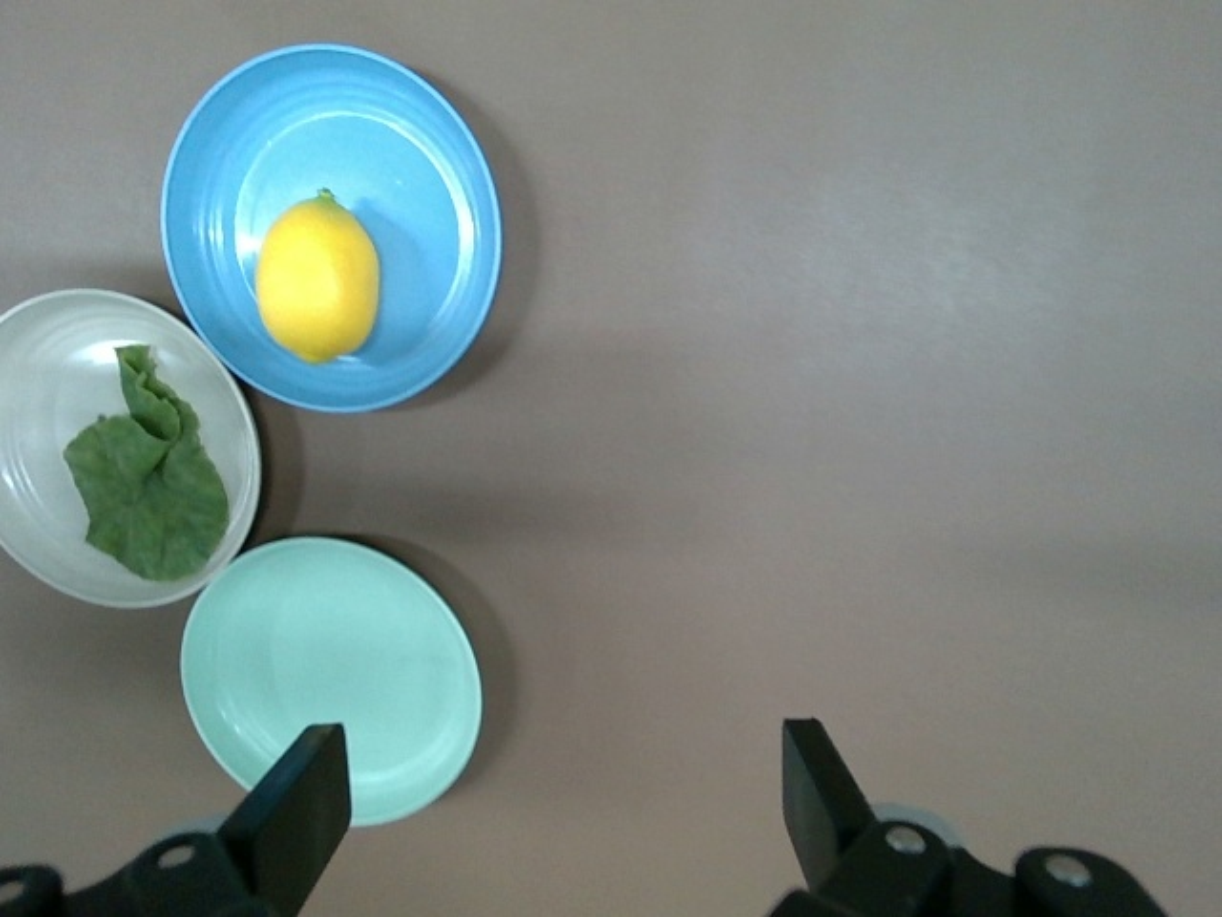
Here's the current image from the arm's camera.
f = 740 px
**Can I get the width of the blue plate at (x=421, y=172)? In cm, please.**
Around 19.3cm.

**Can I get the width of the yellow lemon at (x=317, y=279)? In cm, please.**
Around 6.8cm.

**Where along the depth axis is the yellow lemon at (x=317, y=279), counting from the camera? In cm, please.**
Around 37.6cm.

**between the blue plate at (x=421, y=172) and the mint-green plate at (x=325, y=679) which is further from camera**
The mint-green plate.

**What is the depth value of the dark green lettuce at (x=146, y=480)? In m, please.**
Around 0.461m.

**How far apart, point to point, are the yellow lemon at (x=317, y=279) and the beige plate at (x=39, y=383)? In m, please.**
Around 0.228m.

